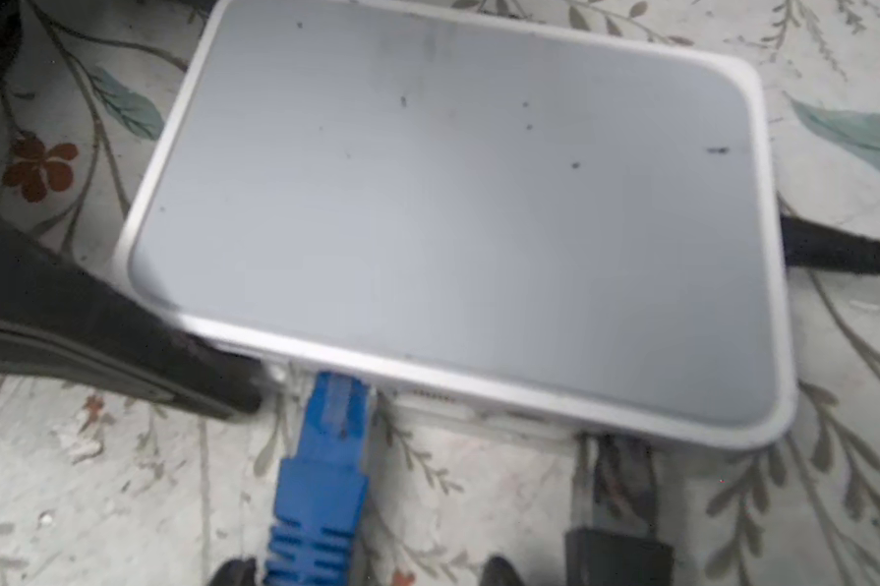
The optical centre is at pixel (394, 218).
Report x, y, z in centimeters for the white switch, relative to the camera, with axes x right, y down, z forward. (1.5, -0.3, 10.9)
